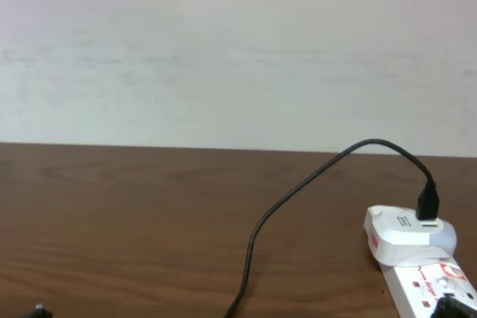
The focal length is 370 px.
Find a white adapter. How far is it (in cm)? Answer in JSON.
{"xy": [413, 242], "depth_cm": 31.6}
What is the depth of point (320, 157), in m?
0.570
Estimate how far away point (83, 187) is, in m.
0.505
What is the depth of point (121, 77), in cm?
56.3
